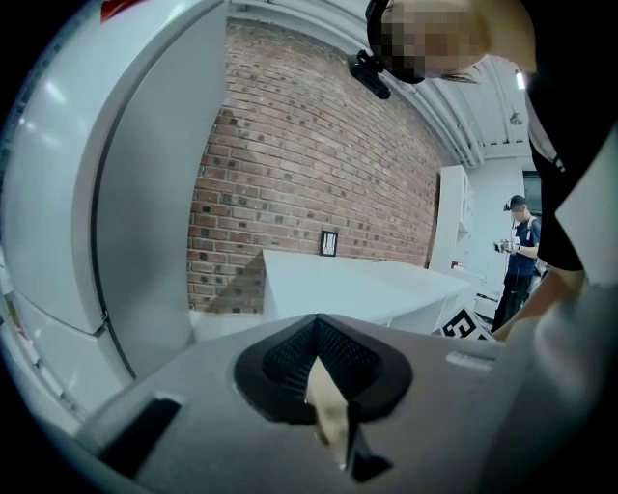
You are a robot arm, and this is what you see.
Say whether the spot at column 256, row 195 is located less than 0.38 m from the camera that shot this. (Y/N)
N
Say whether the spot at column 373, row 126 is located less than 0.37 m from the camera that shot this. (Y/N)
N
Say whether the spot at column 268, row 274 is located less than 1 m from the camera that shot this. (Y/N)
Y
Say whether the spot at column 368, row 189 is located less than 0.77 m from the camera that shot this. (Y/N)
N
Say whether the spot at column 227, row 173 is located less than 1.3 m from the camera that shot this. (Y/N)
Y
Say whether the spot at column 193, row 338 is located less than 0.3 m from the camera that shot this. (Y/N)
N
